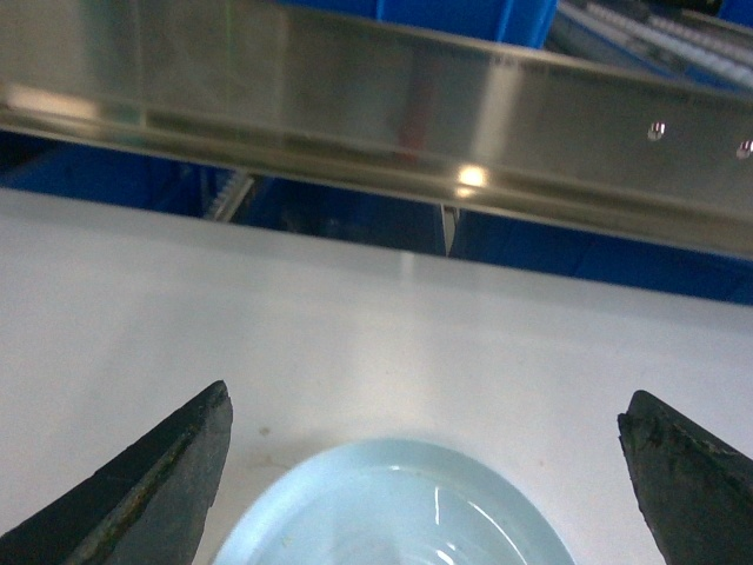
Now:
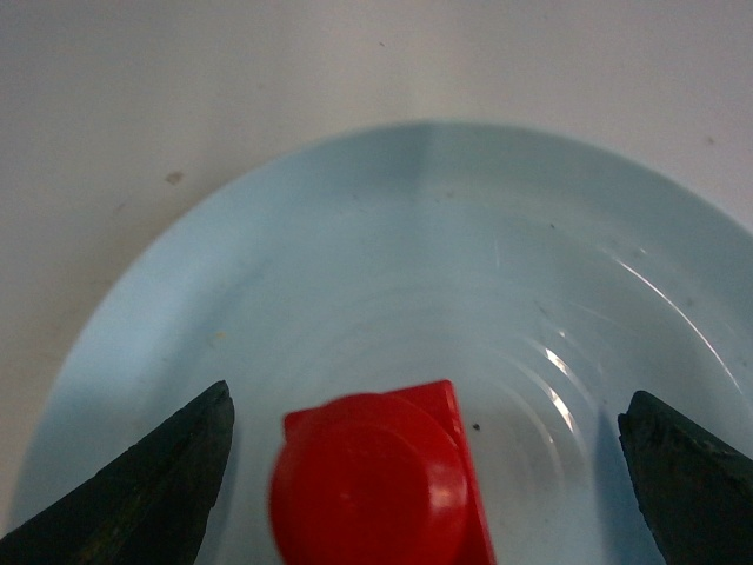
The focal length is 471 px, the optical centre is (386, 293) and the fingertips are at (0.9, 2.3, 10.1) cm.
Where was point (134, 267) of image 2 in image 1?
[259, 499]
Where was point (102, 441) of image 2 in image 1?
out of view
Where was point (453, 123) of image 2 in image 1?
[423, 441]
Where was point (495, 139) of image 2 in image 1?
[443, 452]
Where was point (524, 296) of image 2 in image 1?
[450, 537]
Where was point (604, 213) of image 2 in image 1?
[490, 497]
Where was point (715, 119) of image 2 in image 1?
[545, 452]
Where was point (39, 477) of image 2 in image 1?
out of view
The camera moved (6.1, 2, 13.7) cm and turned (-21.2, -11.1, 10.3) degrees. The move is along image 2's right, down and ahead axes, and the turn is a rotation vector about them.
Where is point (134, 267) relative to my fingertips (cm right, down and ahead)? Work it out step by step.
In image 1: (259, 499)
Lens distortion: small
Without the rotation = (259, 499) rotated by (21.2, 11.1, -10.3) degrees = (380, 320)
Disparity in x = 380 - 134 = 246 px
Pixels from centre = 380 - 386 = -6 px
Depth = (focal length · move right - pixels from centre · move ahead) / disparity = (471 · 6.1 - (-6) · 13.7) / 246 = (2873.1 - (-82.2)) / 246 = 2955.3 / 246 = 12.0 cm
Right of the camera = (x - centre x) · depth / focal length = (134 - 386) · 12.0 / 471 = -6.4 cm
Down from the camera = (y - centre y) · depth / focal length = (267 - 293) · 12.0 / 471 = -0.7 cm
Offset = (right, down, depth) - fingertips = (-6.4, -0.7, 12.0) - (0.9, 2.3, 10.1) = (-7.3, -3.0, 1.9) cm
Between the fingers? no
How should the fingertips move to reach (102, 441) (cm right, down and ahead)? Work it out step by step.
In image 1: out of view, so can't triangulate
Estimated depth ≈ 11.4 cm
Right of the camera = (x - centre x) · depth / focal length = (102 - 386) · 11.4 / 471 = -6.9 cm
Down from the camera = (y - centre y) · depth / focal length = (441 - 293) · 11.4 / 471 = 3.6 cm
Offset = (right, down, depth) - fingertips = (-6.9, 3.6, 11.4) - (0.9, 2.3, 10.1) = (-7.8, 1.3, 1.3) cm
Between the fingers? no
